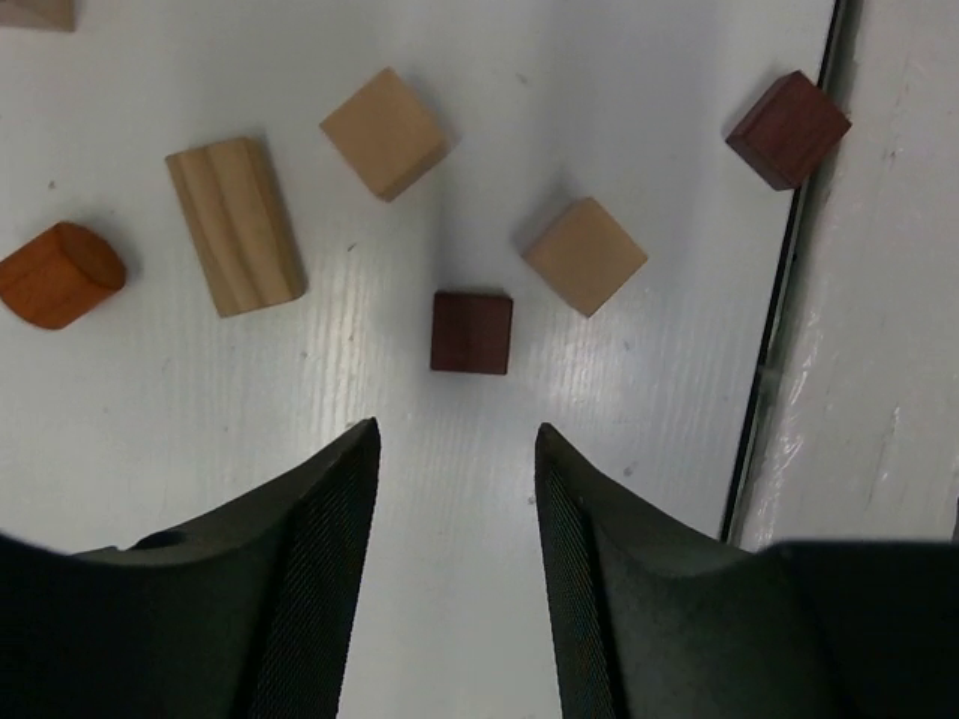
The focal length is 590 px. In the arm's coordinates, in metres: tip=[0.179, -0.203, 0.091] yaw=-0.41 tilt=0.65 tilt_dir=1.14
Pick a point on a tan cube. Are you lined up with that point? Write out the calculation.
Tan cube: pixel (384, 134)
Going straight down, the gripper lands at: (462, 364)
Offset right in the image ~ -0.024 m
Offset up in the image ~ 0.080 m
Image right, in the arm's axes = (cos(yaw), sin(yaw)) = (cos(-0.41), sin(-0.41)) = (0.917, -0.399)
Image up, in the arm's axes = (-sin(yaw), cos(yaw)) = (0.399, 0.917)
Move = offset right * image right + offset up * image up = -0.024 * (0.917, -0.399) + 0.080 * (0.399, 0.917) = (0.010, 0.083) m
Goal = tip + move = (0.179, -0.203) + (0.010, 0.083) = (0.189, -0.120) m
Distance to move = sqrt(0.010**2 + 0.083**2) = 0.084 m
Lined up (within 0.02 m)? 0.084 >= 0.02, so no
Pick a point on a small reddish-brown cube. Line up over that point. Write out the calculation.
Small reddish-brown cube: pixel (784, 138)
Going straight down, the gripper lands at: (462, 364)
Offset right in the image ~ 0.116 m
Offset up in the image ~ 0.082 m
Image right, in the arm's axes = (cos(yaw), sin(yaw)) = (cos(-0.41), sin(-0.41)) = (0.917, -0.399)
Image up, in the arm's axes = (-sin(yaw), cos(yaw)) = (0.399, 0.917)
Move = offset right * image right + offset up * image up = 0.116 * (0.917, -0.399) + 0.082 * (0.399, 0.917) = (0.139, 0.029) m
Goal = tip + move = (0.179, -0.203) + (0.139, 0.029) = (0.318, -0.174) m
Distance to move = sqrt(0.139**2 + 0.029**2) = 0.142 m
Lined up before moving (within 0.02 m)? 0.142 >= 0.02, so no
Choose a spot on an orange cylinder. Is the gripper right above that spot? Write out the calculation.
Orange cylinder: pixel (65, 270)
Going straight down, the gripper lands at: (462, 364)
Offset right in the image ~ -0.136 m
Offset up in the image ~ 0.036 m
Image right, in the arm's axes = (cos(yaw), sin(yaw)) = (cos(-0.41), sin(-0.41)) = (0.917, -0.399)
Image up, in the arm's axes = (-sin(yaw), cos(yaw)) = (0.399, 0.917)
Move = offset right * image right + offset up * image up = -0.136 * (0.917, -0.399) + 0.036 * (0.399, 0.917) = (-0.110, 0.087) m
Goal = tip + move = (0.179, -0.203) + (-0.110, 0.087) = (0.069, -0.116) m
Distance to move = sqrt((-0.110)**2 + 0.087**2) = 0.140 m
Lined up (within 0.02 m)? 0.140 >= 0.02, so no
